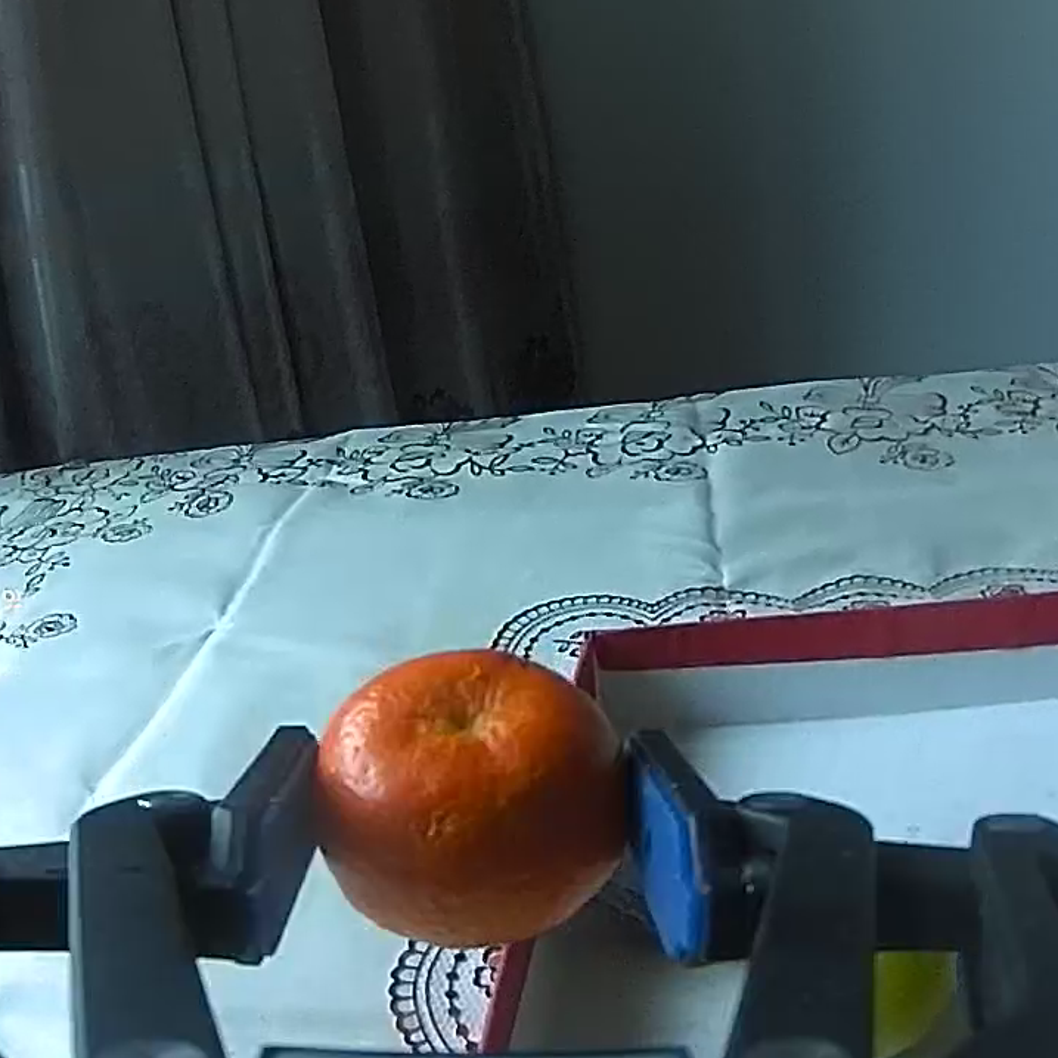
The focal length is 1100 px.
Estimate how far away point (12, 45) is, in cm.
66.8
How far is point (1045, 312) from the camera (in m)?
1.070
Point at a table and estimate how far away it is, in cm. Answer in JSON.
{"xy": [242, 613], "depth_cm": 44.5}
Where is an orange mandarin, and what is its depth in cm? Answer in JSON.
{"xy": [471, 797], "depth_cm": 12.5}
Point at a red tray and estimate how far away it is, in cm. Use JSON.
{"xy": [1010, 623], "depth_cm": 29.7}
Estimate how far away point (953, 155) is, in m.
1.058
